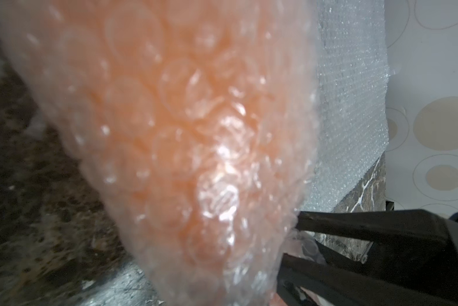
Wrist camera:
Which way should I jog the tool to line it up with the bubble wrap sheet at (352, 55), left or right?
I'd say right.
Need the vertical delta between the gripper's pointing axis and the bubble wrap sheet at (352, 55) in gripper coordinates. [centimeters] Round it.
That's 11 centimeters up, gripper frame.
Project the fingertip-to-bubble wrap sheet at (352, 55) vector onto the approach axis: how long is it, in centimeters? Round it.
Estimated 27 centimeters.
